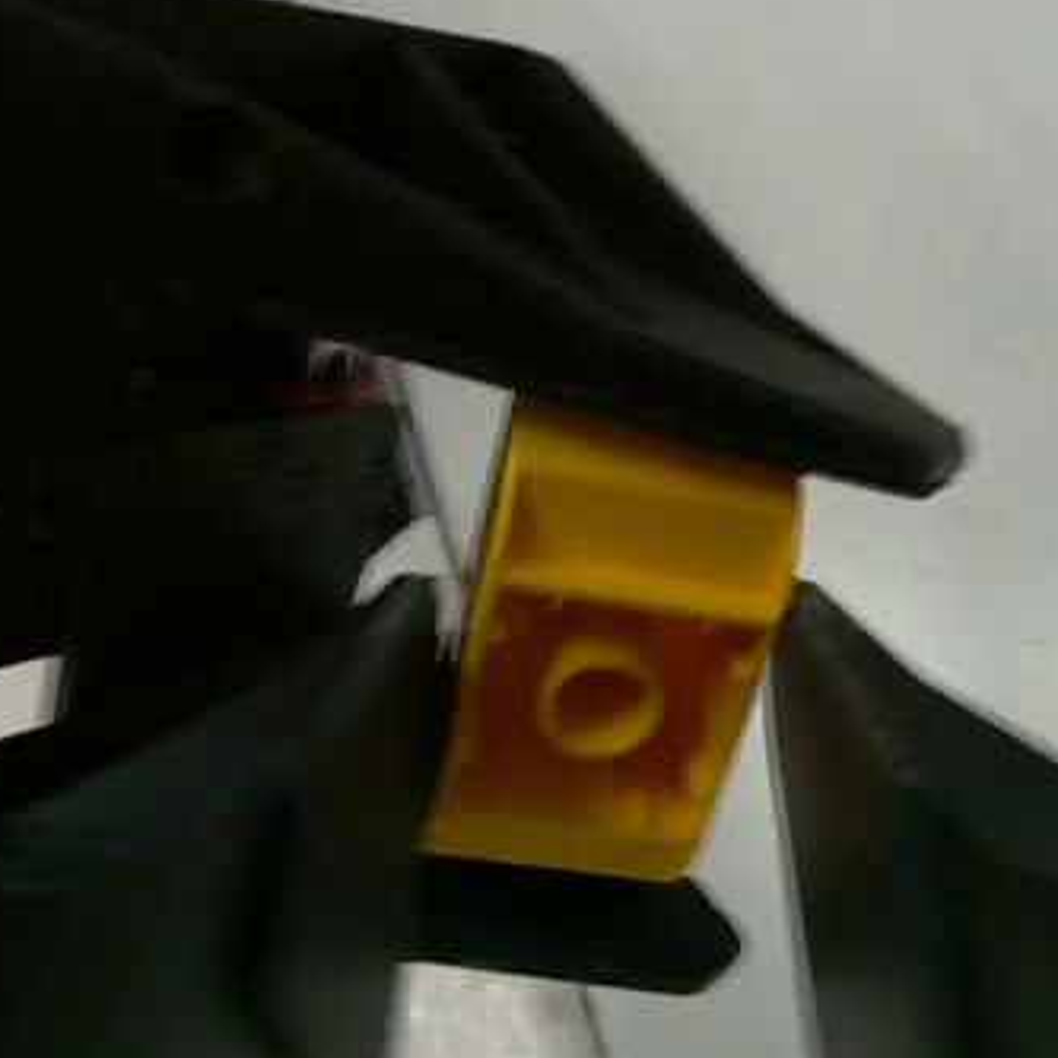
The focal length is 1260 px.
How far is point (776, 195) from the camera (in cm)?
41.9
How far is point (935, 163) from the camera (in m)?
0.379
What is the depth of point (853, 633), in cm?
12.0
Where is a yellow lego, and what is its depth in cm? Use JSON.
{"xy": [637, 557], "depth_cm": 12.8}
